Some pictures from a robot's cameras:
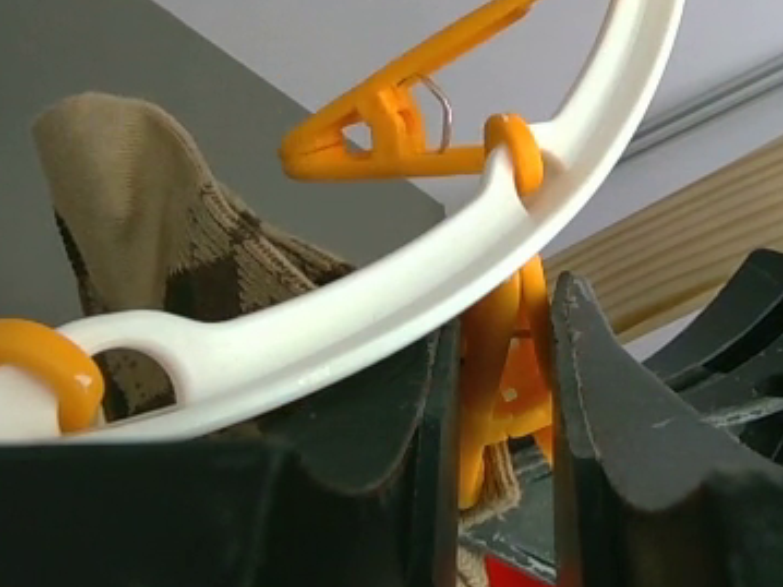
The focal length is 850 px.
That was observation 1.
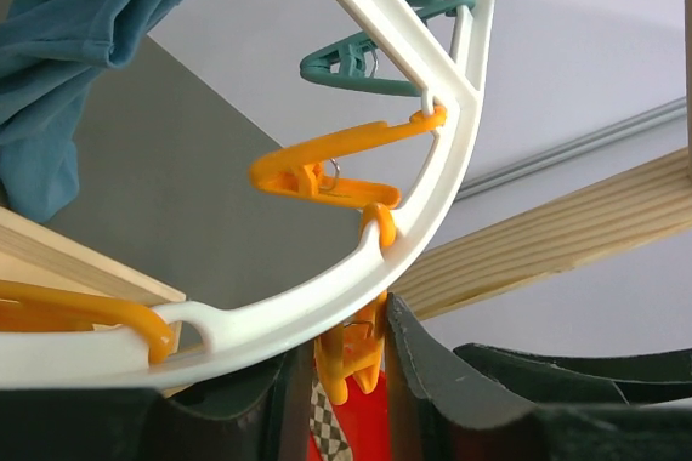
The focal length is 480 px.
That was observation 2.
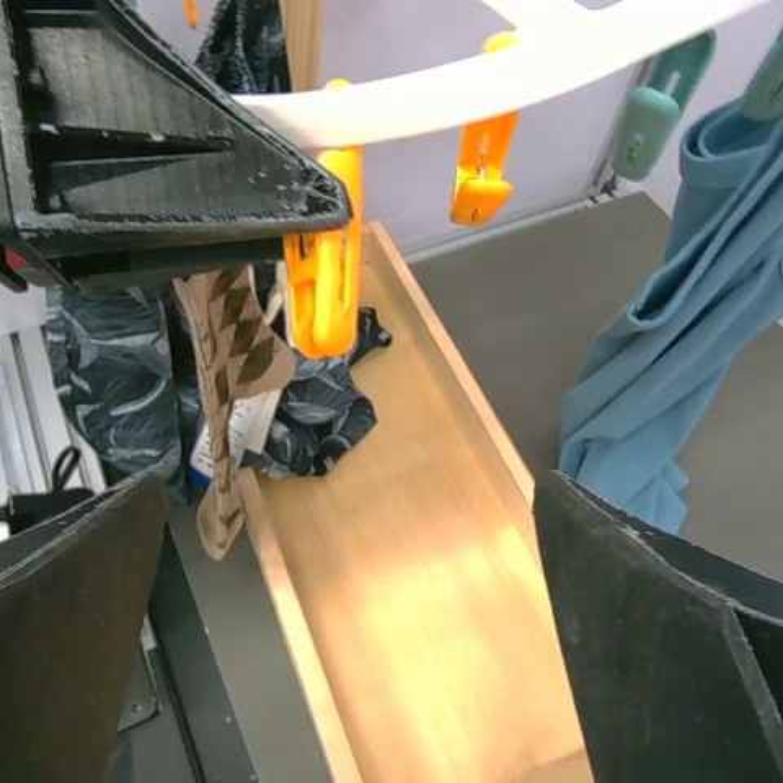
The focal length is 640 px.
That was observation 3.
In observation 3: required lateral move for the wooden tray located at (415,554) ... right
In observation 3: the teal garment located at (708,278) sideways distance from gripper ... right: 0.213 metres
